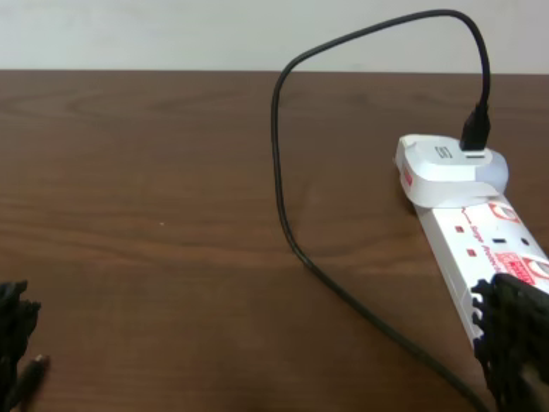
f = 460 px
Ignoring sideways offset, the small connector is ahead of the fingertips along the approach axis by 23.6 cm.
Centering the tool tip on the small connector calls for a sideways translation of 16.7 cm to the right.
